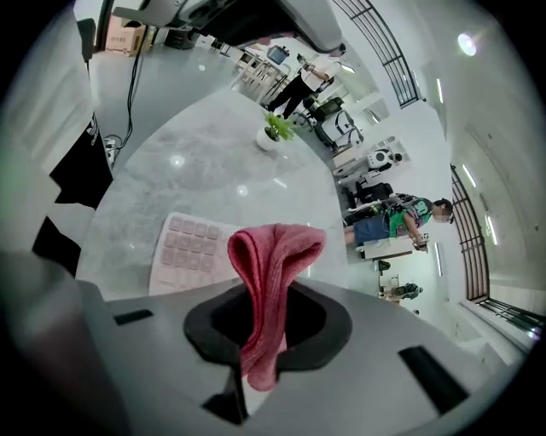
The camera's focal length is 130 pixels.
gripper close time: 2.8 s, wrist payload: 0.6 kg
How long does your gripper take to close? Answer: 2.8 s
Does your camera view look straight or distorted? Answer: Distorted, like a fisheye lens
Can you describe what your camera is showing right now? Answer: A gripper holds a pink cloth near a pale table with a white keypad-like object and a small potted plant, with people and equipment in the bright room behind.
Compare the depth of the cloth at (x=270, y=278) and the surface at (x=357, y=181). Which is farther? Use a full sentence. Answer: Of the cloth at (x=270, y=278) and the surface at (x=357, y=181), the one with the larger depth is the surface at (x=357, y=181).
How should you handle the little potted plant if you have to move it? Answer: Grip the pot gently, keeping it upright
